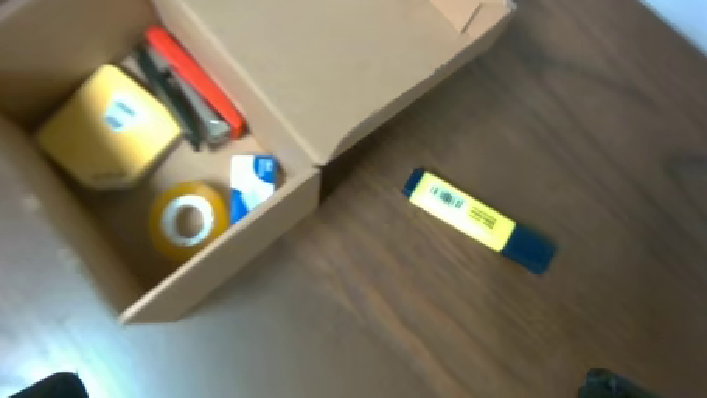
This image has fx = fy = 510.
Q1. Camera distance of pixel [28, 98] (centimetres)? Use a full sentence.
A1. The distance from the camera to pixel [28, 98] comes out to 34.6 centimetres.

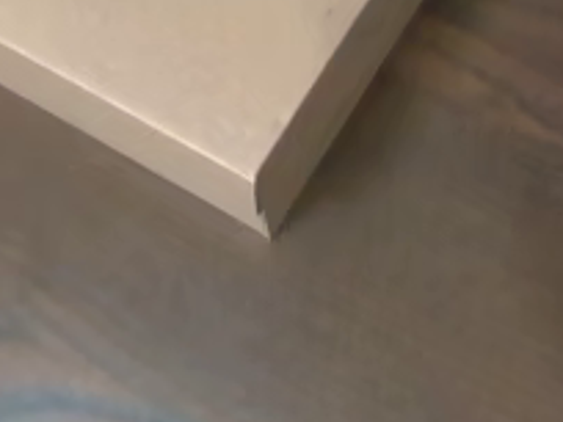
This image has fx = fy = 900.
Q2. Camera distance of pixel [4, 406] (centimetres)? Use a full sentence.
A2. The distance from the camera to pixel [4, 406] comes out to 38.7 centimetres.

